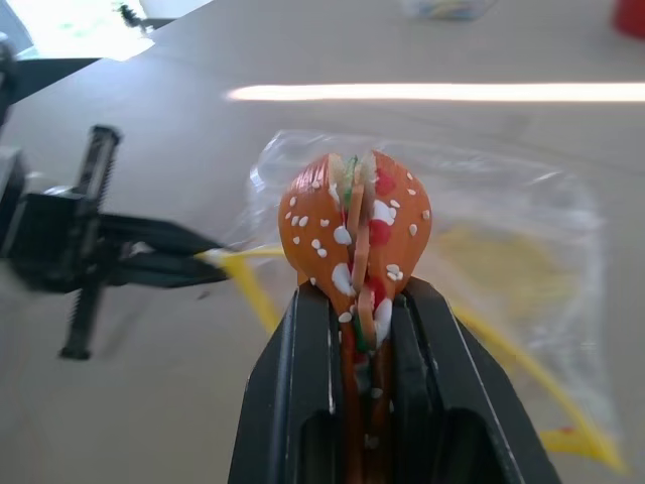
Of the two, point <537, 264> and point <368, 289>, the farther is point <537, 264>.
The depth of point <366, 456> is 66 millimeters.
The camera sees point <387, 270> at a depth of 75 millimeters.
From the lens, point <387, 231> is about 78 millimeters away.
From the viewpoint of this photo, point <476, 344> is 67 millimeters away.
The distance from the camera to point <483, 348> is 67 millimeters.
